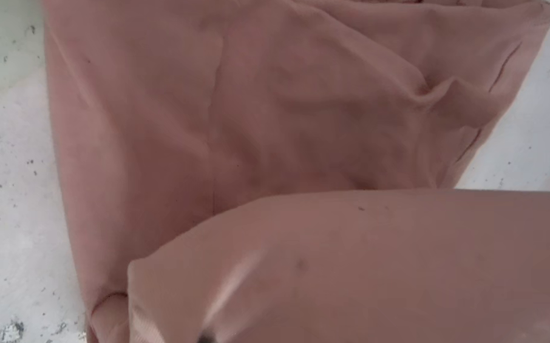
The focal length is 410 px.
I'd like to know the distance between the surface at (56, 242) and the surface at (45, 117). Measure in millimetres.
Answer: The distance is about 58 mm.
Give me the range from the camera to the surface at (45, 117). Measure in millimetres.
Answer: 150 mm from the camera.
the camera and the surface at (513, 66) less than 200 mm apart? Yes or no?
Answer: No
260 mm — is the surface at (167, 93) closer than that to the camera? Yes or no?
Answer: Yes
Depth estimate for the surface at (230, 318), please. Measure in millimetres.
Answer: I'd say 98 mm.
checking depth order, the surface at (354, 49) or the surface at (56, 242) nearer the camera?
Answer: The surface at (56, 242) sits closer.
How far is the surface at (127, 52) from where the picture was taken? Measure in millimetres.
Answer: The camera is 145 mm from the surface at (127, 52).
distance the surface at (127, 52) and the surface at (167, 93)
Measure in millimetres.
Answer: Approximately 24 mm.
